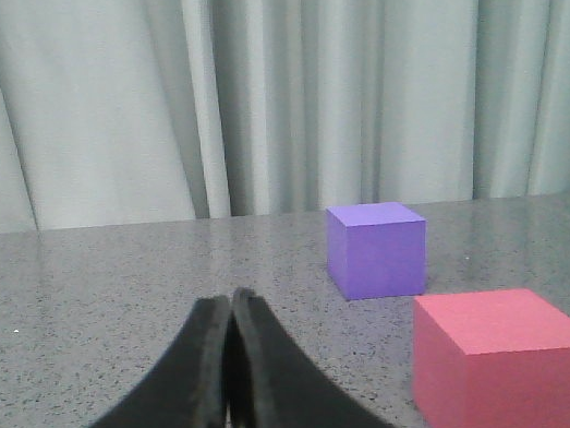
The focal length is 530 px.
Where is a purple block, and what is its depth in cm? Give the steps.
Position in the image: (376, 240)
Endpoints: (329, 252), (424, 248)
Size in pixels = √((424 - 329)² + (252 - 248)²) = 95 px
Physical size ≈ 7.7 cm
Depth = focal length · physical size / size in pixels = 530 · 7.7 / 95 = 43.0 cm
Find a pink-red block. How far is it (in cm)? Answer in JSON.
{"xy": [495, 352], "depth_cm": 22.0}
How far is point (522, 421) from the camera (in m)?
0.228
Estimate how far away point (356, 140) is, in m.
0.666
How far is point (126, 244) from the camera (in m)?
0.595
